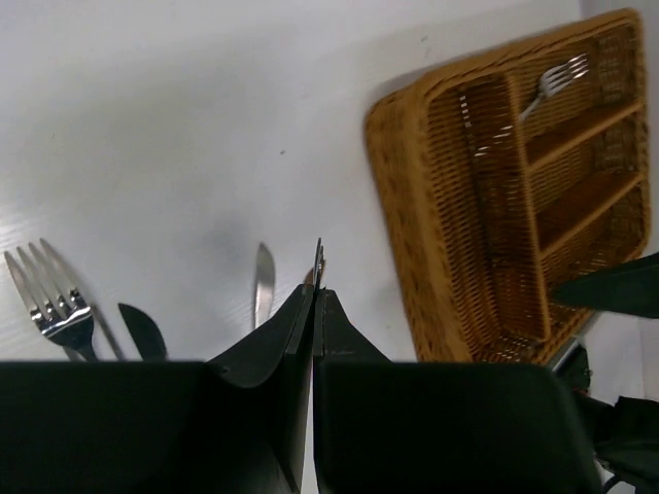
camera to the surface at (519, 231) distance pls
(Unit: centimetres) 36.6
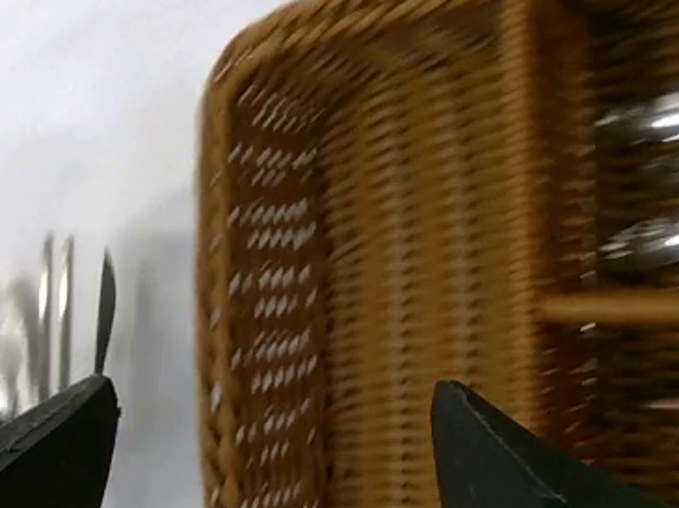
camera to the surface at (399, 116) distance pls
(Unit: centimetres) 28.4
